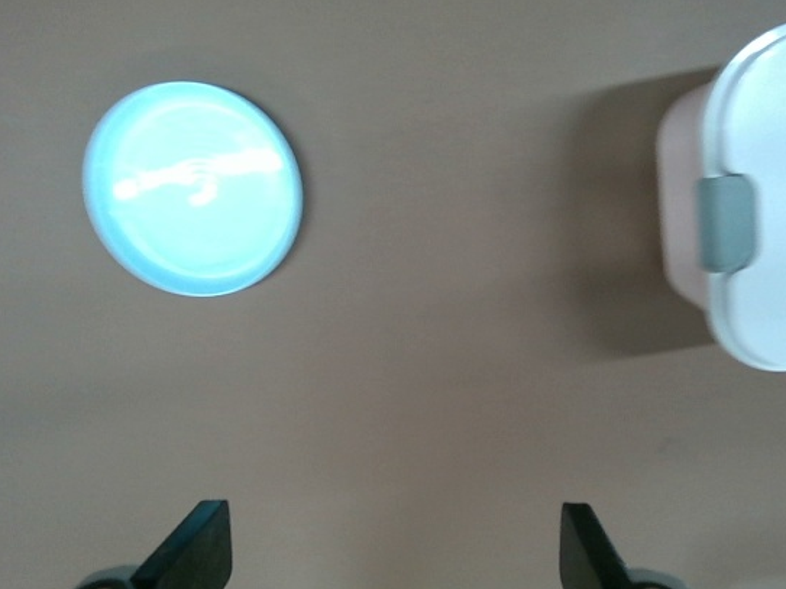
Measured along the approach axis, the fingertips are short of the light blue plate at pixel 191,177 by 351 mm.
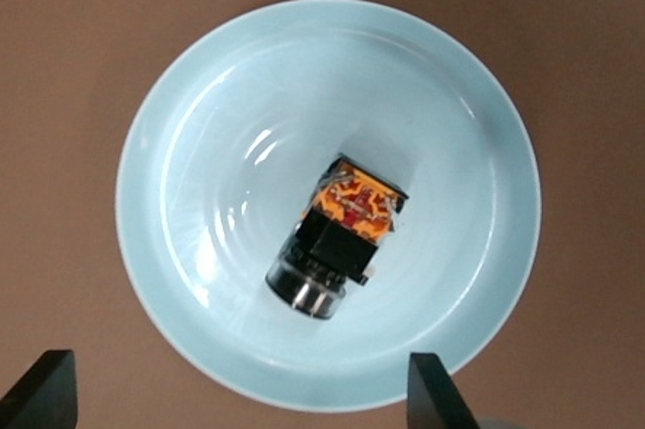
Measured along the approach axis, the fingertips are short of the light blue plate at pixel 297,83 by 96 mm.
